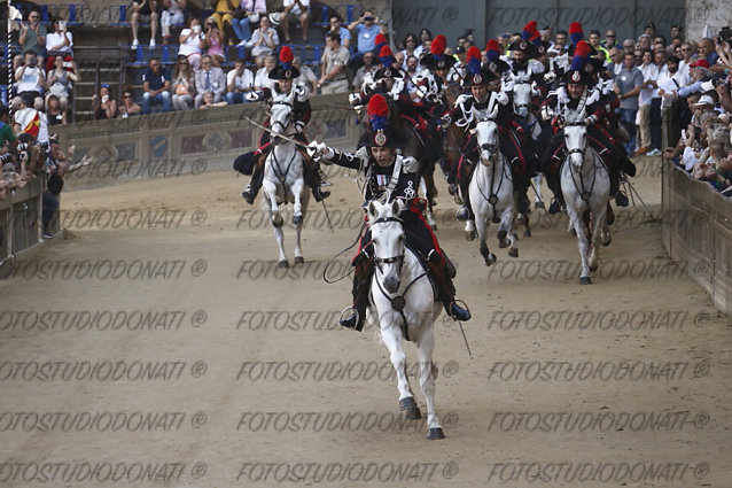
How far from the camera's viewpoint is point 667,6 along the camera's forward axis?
3475 centimetres

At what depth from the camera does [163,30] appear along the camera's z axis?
1276 inches

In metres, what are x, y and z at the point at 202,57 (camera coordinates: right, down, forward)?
(-4.17, -4.75, 30.67)

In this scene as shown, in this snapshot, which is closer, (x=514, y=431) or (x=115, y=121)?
(x=514, y=431)

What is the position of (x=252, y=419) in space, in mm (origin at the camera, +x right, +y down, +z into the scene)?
(-1086, 1686, 11539)

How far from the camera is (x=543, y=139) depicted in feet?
65.7

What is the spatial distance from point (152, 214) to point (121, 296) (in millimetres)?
8213

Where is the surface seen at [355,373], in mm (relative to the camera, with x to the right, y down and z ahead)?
(-120, 1427, 13219)

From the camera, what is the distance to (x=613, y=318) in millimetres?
15453

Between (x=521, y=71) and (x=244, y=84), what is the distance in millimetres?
11620

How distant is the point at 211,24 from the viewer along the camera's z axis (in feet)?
103

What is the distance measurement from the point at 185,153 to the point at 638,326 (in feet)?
60.5

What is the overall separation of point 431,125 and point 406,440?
11.8m

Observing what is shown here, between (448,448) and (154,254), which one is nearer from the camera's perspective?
(448,448)

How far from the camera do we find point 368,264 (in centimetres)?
1123

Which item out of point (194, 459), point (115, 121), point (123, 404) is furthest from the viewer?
point (115, 121)

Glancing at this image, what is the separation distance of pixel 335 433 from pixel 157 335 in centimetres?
498

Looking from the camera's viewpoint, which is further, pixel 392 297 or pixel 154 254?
pixel 154 254

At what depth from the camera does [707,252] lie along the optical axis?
16203 mm

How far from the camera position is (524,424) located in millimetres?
11109

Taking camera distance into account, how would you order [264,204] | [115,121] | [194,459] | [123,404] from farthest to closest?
[115,121] > [264,204] > [123,404] > [194,459]

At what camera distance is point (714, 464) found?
379 inches

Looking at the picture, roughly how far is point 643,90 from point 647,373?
16476 mm
